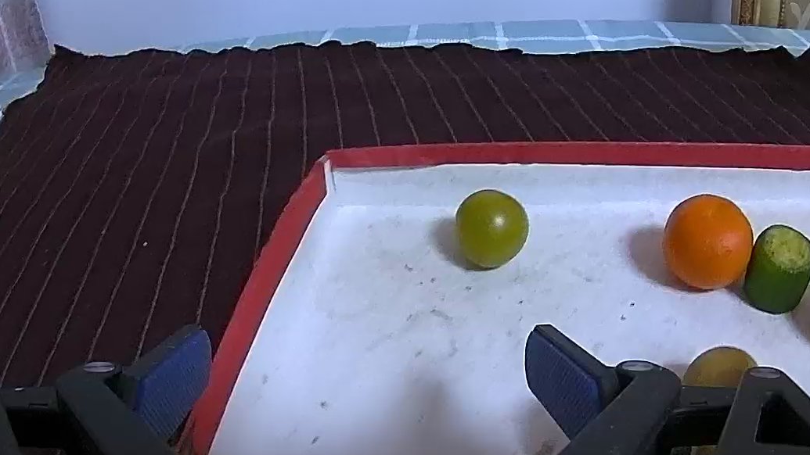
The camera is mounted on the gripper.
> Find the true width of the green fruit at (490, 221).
approx. 1.3 in
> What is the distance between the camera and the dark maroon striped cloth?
approx. 14.0 in
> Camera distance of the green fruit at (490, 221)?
approx. 9.8 in
